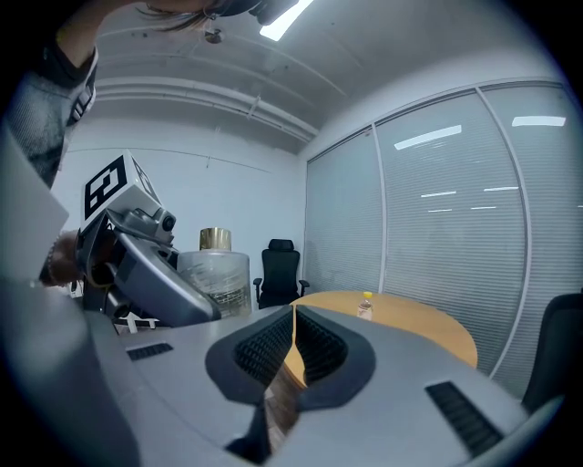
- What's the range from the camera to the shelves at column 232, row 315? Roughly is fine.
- No shelves in view.
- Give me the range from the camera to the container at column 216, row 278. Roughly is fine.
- 0.1 meters.
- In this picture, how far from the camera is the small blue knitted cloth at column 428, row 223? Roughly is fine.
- Can't see any small blue knitted cloth.
